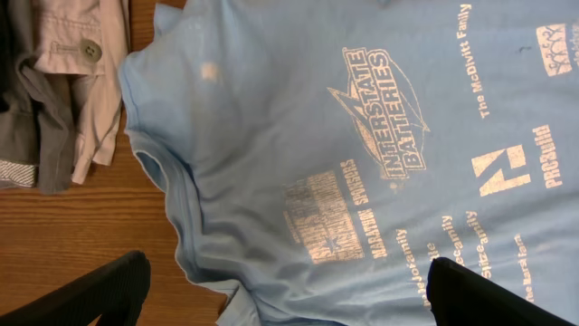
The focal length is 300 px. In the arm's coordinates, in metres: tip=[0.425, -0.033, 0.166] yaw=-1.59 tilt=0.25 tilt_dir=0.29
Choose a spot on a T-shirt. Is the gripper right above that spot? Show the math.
T-shirt: at (353, 130)
Spot straight below the gripper: (304, 159)
Gap right in the picture ≈ 0.042 m
Gap up in the picture ≈ 0.026 m
Picture right, in the arm's axes = (cos(yaw), sin(yaw)) = (cos(-1.59), sin(-1.59)) = (-0.019, -1.000)
Picture up, in the arm's axes = (-sin(yaw), cos(yaw)) = (1.000, -0.019)
Move = gap right × picture right + gap up × picture up = 0.042 × (-0.019, -1.000) + 0.026 × (1.000, -0.019) = (0.025, -0.042) m
New position = tip + move = (0.425, -0.033) + (0.025, -0.042) = (0.450, -0.075) m
Distance to move = √(0.025² + (-0.042)²) = 0.049 m
Lined up (within 0.02 m)? 0.049 ≥ 0.02, so no
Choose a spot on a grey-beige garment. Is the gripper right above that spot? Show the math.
Grey-beige garment: at (55, 113)
Spot straight below the gripper: (304, 159)
Gap right in the picture ≈ -0.192 m
Gap up in the picture ≈ 0.040 m
Picture right, in the arm's axes = (cos(yaw), sin(yaw)) = (cos(-1.59), sin(-1.59)) = (-0.019, -1.000)
Picture up, in the arm's axes = (-sin(yaw), cos(yaw)) = (1.000, -0.019)
Move = gap right × picture right + gap up × picture up = -0.192 × (-0.019, -1.000) + 0.040 × (1.000, -0.019) = (0.044, 0.191) m
New position = tip + move = (0.425, -0.033) + (0.044, 0.191) = (0.469, 0.158) m
Distance to move = √(0.044² + 0.191²) = 0.196 m
Lined up (within 0.02 m)? 0.196 ≥ 0.02, so no
